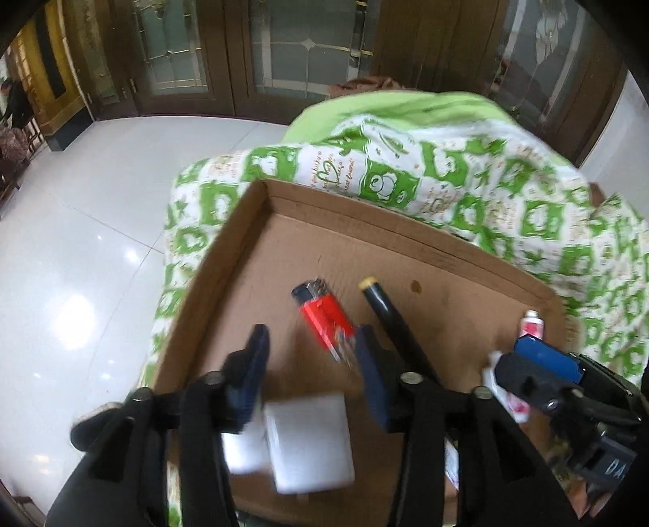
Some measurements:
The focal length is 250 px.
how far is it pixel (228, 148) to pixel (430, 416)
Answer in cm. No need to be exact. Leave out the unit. 112
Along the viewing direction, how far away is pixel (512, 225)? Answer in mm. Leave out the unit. 171
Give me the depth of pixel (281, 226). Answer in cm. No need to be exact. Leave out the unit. 20
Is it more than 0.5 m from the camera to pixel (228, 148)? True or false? True
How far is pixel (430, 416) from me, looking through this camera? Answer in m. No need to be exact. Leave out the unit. 0.05
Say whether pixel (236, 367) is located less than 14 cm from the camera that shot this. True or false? True
